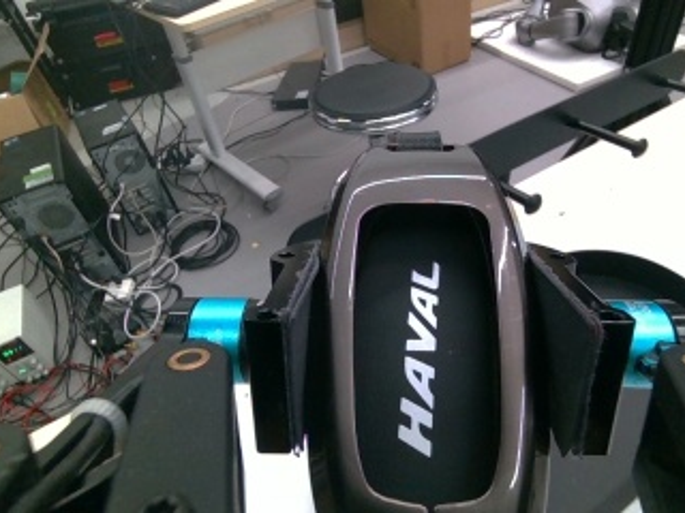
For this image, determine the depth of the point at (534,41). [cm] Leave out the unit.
216.7
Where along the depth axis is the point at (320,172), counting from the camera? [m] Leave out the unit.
1.728
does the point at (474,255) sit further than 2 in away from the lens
yes
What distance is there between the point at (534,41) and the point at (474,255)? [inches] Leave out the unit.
98.2
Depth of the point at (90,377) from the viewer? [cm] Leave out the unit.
121.4
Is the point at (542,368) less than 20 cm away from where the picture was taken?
yes
